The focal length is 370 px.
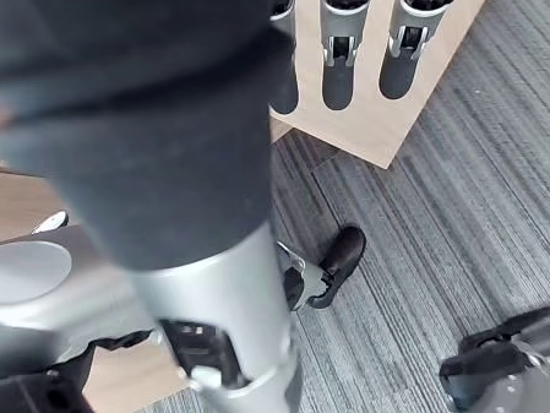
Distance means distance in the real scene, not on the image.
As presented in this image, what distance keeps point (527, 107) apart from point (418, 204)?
251 millimetres

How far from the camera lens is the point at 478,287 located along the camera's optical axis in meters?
0.650

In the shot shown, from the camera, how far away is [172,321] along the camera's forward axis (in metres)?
0.116

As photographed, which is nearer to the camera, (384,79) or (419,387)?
(384,79)

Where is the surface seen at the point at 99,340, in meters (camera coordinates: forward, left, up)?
(0.263, 0.118, -0.090)

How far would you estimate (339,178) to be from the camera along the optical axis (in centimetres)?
81.9

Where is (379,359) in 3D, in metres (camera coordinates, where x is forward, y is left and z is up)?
(0.747, -0.210, -0.307)

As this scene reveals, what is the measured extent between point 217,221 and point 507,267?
2.253 feet

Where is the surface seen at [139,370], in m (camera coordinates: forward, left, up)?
(0.727, 0.254, -0.308)

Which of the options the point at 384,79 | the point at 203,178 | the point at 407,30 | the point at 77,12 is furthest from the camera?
the point at 384,79

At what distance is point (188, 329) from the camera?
0.386ft

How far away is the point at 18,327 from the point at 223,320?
0.151 meters

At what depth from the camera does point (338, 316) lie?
804 millimetres

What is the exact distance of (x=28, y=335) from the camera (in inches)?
8.22

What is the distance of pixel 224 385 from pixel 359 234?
662 mm

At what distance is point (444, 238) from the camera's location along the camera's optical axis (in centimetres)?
68.8

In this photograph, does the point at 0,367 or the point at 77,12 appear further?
the point at 0,367

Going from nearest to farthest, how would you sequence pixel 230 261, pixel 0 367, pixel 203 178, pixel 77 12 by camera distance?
pixel 77 12, pixel 203 178, pixel 230 261, pixel 0 367

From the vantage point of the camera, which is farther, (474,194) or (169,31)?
(474,194)

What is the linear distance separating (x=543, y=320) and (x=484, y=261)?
12.2 cm

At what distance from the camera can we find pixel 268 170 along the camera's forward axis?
81 millimetres

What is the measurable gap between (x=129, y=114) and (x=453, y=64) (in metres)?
0.787

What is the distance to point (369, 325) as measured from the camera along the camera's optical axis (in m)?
0.763
